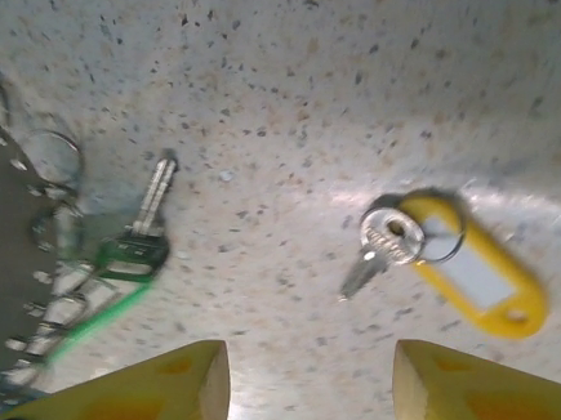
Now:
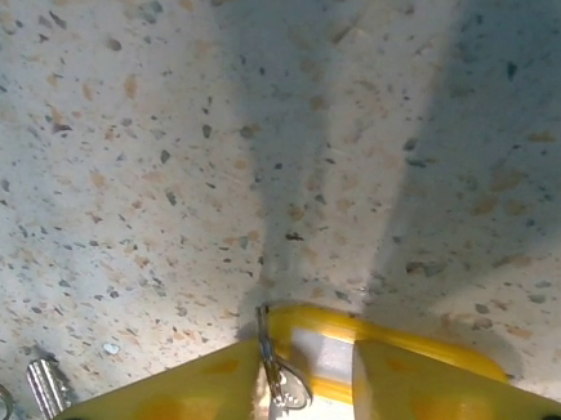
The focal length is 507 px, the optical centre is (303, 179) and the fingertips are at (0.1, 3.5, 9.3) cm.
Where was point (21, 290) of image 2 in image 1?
[184, 106]
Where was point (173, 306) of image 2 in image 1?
[303, 157]
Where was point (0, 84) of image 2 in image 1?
out of view
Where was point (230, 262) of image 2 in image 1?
[370, 137]
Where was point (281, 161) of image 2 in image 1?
[451, 82]
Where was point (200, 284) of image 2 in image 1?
[336, 147]
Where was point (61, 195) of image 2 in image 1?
[275, 47]
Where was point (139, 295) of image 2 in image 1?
[281, 140]
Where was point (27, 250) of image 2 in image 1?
[216, 77]
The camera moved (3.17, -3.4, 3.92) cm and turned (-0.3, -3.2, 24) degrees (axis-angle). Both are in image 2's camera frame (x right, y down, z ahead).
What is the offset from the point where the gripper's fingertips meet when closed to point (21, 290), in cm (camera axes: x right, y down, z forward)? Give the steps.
Same point in image 1: (184, 106)
Lens distortion: small
Without the rotation = (184, 106) rotated by (0.3, 3.2, -24) degrees = (193, 153)
Parallax in x = 193 - 21 = 172 px
Pixels from centre = 193 - 303 = -110 px
Depth = (focal length · move right - pixels from centre · move ahead) / parallax = (507 · 3.17 - (-110) · 3.92) / 172 = (1607.19 - (-431.2)) / 172 = 2038.39 / 172 = 11.9 cm
Right of the camera = (x - centre x) · depth / focal length = (21 - 303) · 11.9 / 507 = -6.6 cm
Down from the camera = (y - centre y) · depth / focal length = (290 - 179) · 11.9 / 507 = 2.6 cm
From the fingertips = (right, down, depth) - fingertips = (-6.6, 2.6, 11.9) - (0.1, 3.5, 9.3) = (-6.7, -0.9, 2.6) cm
Would closing now pinch that exact spot? no
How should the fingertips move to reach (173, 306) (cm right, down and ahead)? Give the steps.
Same point in image 1: (303, 157)
Lens distortion: small
Without the rotation = (303, 157) rotated by (0.3, 3.2, -24) degrees = (321, 150)
Parallax in y = 150 - 306 = -156 px
Pixels from centre = 150 - 179 = -29 px
Depth = (focal length · move down - pixels from centre · move ahead) / parallax = (507 · (-3.4) - (-29) · 3.92) / (-156) = (-1723.8 - (-113.68)) / (-156) = -1610.12 / (-156) = 10.3 cm
Right of the camera = (x - centre x) · depth / focal length = (173 - 303) · 10.3 / 507 = -2.6 cm
Down from the camera = (y - centre y) · depth / focal length = (306 - 179) · 10.3 / 507 = 2.6 cm
From the fingertips = (right, down, depth) - fingertips = (-2.6, 2.6, 10.3) - (0.1, 3.5, 9.3) = (-2.7, -0.9, 1.0) cm
Would closing now pinch that exact spot? maybe
